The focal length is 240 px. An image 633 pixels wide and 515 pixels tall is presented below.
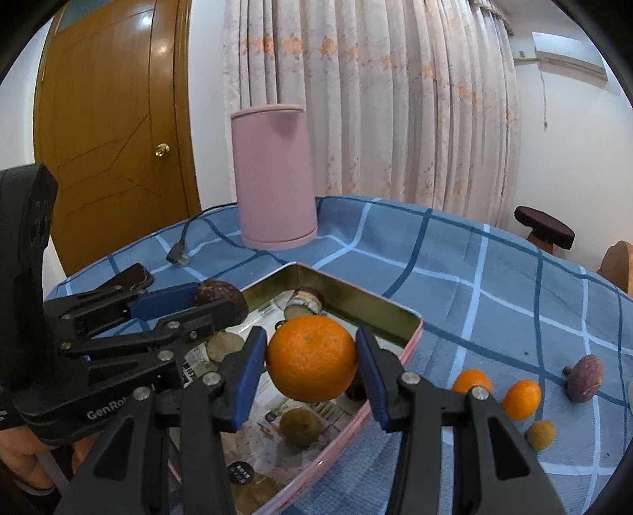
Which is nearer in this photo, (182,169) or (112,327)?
(112,327)

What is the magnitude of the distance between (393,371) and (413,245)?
307 millimetres

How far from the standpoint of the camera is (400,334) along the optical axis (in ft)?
0.661

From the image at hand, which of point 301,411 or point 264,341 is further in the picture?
point 301,411

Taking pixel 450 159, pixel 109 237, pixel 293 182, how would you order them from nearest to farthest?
1. pixel 293 182
2. pixel 109 237
3. pixel 450 159

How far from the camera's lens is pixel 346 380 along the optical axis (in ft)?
0.348

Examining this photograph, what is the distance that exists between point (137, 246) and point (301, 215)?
12.20 inches

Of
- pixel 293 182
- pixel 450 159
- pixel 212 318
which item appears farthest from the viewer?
pixel 450 159

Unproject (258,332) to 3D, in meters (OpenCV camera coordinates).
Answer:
(-0.024, 0.029, 0.112)

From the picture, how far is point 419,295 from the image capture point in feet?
0.901

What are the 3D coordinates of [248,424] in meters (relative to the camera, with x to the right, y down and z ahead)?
(-0.044, 0.112, 0.149)

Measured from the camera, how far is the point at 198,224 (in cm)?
43.8

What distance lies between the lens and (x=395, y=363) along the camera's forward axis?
0.282 ft

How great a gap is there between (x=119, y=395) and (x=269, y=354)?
74 mm

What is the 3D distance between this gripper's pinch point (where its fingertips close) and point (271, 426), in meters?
0.082

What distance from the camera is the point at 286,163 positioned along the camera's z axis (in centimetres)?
32.9

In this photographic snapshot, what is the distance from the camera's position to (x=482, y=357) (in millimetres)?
181

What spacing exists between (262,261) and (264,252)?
32 mm

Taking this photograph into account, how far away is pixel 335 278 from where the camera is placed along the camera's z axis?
0.760ft

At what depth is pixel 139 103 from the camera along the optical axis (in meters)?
0.634

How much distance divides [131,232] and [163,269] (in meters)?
0.784

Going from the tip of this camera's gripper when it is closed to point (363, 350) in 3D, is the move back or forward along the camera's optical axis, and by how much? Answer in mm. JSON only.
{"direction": "back", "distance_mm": 29}

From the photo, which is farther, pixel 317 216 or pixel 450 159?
pixel 450 159

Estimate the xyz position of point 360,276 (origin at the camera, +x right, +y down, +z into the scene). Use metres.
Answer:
(0.068, 0.007, 0.314)

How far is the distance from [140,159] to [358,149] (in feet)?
3.268

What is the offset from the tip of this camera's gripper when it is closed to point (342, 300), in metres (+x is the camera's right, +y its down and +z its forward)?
(0.032, -0.007, 0.108)

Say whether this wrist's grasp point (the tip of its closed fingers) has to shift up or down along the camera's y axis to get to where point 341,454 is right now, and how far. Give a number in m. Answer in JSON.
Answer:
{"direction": "down", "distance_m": 0.084}
